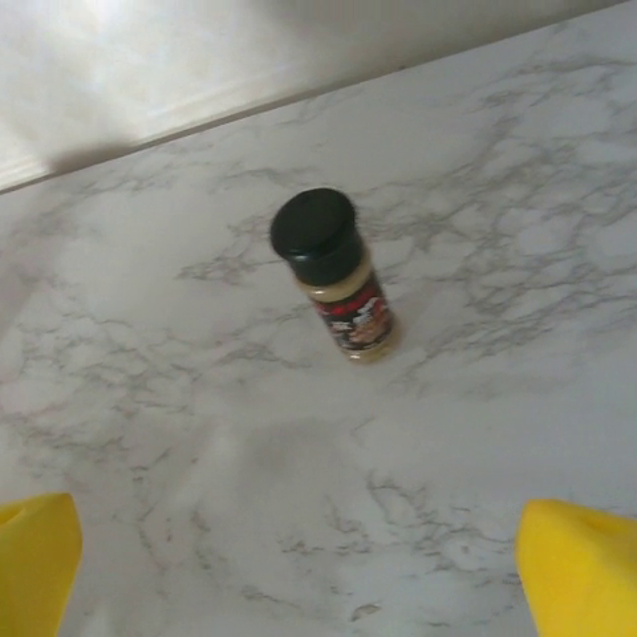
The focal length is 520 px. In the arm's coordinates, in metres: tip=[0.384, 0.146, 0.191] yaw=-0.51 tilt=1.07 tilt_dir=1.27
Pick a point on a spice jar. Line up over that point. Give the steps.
Spice jar: pixel (336, 272)
Going straight down, the gripper lands at: (441, 617)
Gap right in the image ≈ -0.014 m
Gap up in the image ≈ 0.128 m
Image right, in the arm's axes = (cos(yaw), sin(yaw)) = (cos(-0.51), sin(-0.51)) = (0.873, -0.488)
Image up, in the arm's axes = (-sin(yaw), cos(yaw)) = (0.488, 0.873)
Move = gap right × image right + gap up × image up = -0.014 × (0.873, -0.488) + 0.128 × (0.488, 0.873) = (0.050, 0.119) m
Target = tip + move = (0.384, 0.146) + (0.050, 0.119) = (0.434, 0.265) m
Length of the move = √(0.050² + 0.119²) = 0.129 m
Lined up before moving (within 0.02 m)? 0.129 ≥ 0.02, so no
